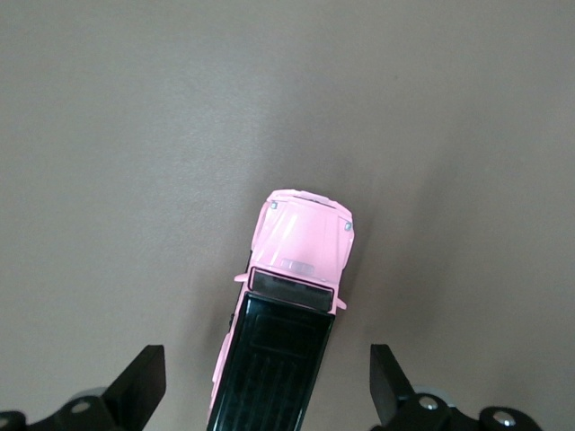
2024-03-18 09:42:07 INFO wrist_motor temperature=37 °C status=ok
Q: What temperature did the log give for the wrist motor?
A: 37 °C
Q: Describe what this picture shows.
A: A pink toy car with a black roof sits on a plain grey surface, with the black fingers of a gripper on either side of it.
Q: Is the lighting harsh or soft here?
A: Soft, with faint shadows.
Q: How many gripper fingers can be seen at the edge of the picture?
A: Two gripper fingers can be seen.
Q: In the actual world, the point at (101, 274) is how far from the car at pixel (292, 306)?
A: 11.7 cm
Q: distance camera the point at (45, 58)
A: 19.0 cm
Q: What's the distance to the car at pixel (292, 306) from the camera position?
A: 15.8 cm
